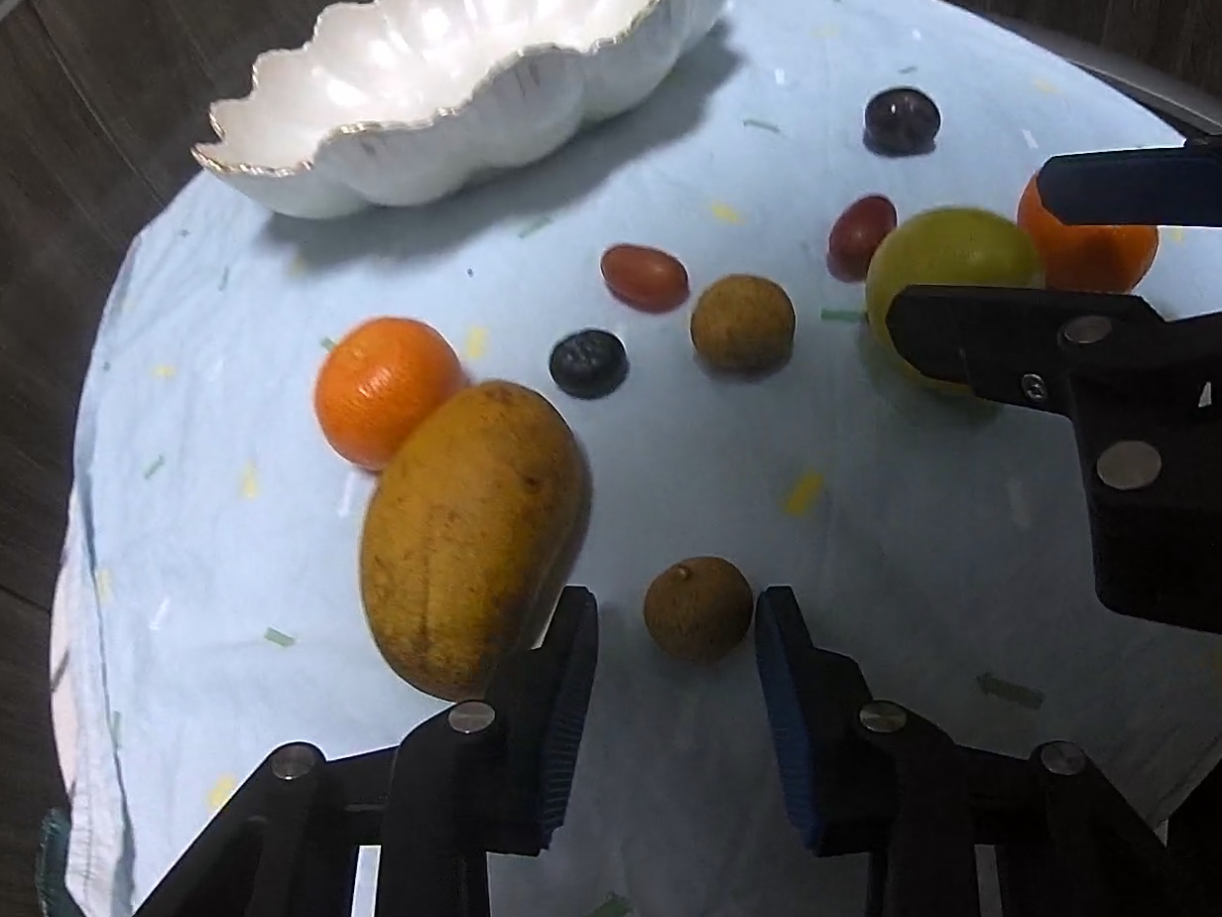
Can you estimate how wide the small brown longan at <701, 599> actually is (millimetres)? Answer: Close to 22 millimetres.
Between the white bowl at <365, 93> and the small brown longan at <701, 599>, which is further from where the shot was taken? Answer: Looks like the white bowl.
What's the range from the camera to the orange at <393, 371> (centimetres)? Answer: About 14.9 centimetres.
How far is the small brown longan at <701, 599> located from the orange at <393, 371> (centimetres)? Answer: It's about 10.0 centimetres.
